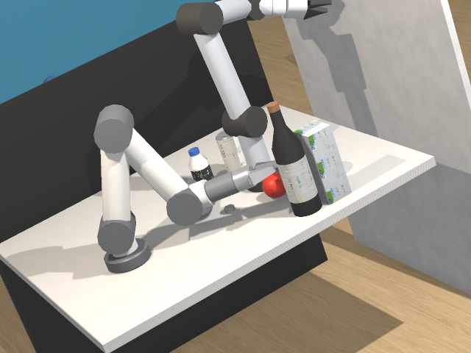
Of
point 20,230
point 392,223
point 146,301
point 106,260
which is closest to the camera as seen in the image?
point 146,301

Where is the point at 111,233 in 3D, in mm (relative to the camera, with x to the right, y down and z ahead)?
(-313, 144, 3174)

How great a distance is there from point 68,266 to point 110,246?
223 millimetres

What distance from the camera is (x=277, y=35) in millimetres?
6593

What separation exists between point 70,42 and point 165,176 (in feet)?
11.728

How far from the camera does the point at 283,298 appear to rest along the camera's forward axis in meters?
4.074

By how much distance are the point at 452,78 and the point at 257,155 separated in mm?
552

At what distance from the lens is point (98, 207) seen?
3664 millimetres

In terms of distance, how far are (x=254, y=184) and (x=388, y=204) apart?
0.904 metres

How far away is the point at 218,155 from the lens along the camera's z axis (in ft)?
12.203

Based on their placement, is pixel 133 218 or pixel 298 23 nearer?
pixel 133 218

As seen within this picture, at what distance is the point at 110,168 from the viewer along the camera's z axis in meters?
3.121

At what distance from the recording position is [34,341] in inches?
148.63

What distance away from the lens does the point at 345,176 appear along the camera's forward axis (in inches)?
125.26

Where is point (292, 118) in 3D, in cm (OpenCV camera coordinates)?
(17.2, -17.4, 379.0)

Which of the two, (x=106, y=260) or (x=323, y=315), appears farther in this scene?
(x=323, y=315)

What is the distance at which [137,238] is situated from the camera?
3.288 metres
